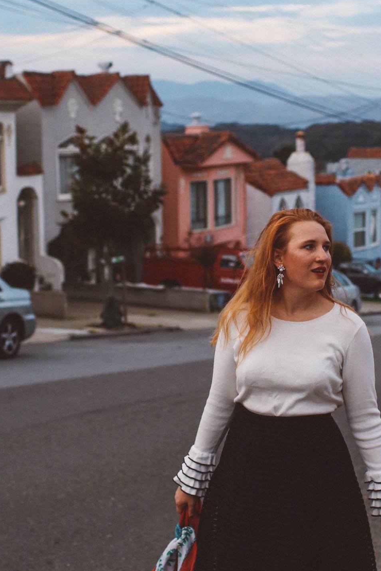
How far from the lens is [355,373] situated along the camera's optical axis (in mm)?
3727

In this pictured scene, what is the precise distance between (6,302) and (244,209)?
31321mm

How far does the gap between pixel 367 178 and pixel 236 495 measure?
60737 mm

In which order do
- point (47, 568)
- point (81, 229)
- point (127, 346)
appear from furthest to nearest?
point (81, 229), point (127, 346), point (47, 568)

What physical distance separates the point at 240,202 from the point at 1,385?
34609 mm

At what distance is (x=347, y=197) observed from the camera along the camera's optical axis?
2362 inches

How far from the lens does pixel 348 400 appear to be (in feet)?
12.4

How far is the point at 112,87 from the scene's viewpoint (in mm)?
38304

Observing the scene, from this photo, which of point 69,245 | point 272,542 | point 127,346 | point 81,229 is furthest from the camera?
point 69,245

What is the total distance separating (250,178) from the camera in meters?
48.6

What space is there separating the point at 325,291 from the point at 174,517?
3.55m

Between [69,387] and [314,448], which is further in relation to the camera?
[69,387]

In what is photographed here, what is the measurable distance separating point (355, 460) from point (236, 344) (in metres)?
5.62

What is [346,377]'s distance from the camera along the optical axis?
12.3 ft

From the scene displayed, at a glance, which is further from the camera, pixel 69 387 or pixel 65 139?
pixel 65 139

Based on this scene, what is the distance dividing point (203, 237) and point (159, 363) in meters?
27.6

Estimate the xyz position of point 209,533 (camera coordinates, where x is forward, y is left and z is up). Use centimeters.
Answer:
(390, -7, -88)

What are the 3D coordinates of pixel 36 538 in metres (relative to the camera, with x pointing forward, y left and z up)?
(6.51, 0.89, -1.47)

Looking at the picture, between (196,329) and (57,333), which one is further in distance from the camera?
(196,329)

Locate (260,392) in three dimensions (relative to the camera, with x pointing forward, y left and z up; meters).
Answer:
(3.71, -0.24, -0.36)

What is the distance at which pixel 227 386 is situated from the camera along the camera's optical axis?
3.82 meters

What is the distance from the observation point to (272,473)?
12.2ft

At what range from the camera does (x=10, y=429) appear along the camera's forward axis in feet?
32.3
